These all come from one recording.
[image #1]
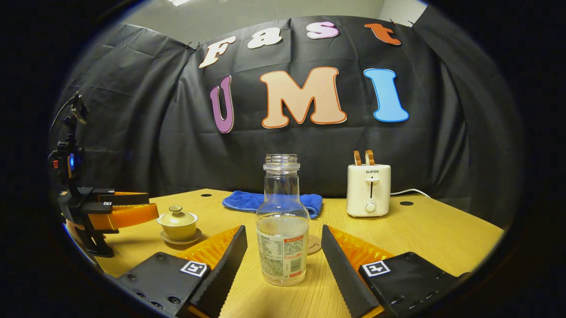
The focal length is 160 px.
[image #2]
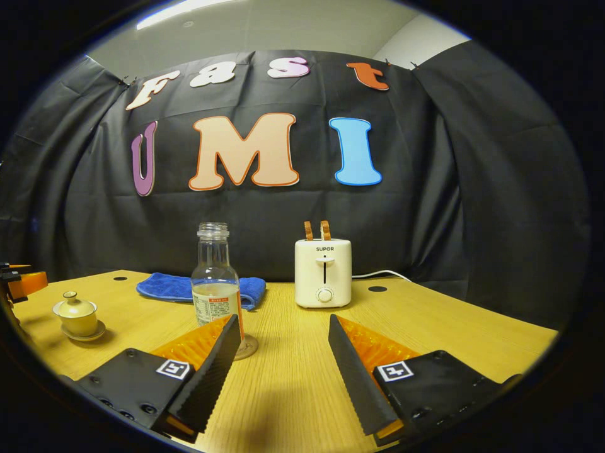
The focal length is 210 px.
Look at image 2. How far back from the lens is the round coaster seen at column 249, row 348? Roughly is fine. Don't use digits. Twenty-two centimetres.
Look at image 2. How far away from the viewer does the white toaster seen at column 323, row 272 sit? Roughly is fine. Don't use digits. Thirty-nine centimetres.
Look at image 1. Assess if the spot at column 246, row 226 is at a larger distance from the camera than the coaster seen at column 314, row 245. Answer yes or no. Yes.
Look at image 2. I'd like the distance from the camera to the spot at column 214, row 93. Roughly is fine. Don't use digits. Sixty-three centimetres.
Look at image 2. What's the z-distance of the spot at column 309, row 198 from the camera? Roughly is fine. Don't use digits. Sixty-three centimetres.
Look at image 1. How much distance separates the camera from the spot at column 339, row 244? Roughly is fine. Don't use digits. Ten centimetres.
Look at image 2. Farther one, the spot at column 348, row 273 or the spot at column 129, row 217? The spot at column 129, row 217.
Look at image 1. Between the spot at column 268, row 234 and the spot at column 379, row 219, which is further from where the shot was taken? The spot at column 379, row 219.
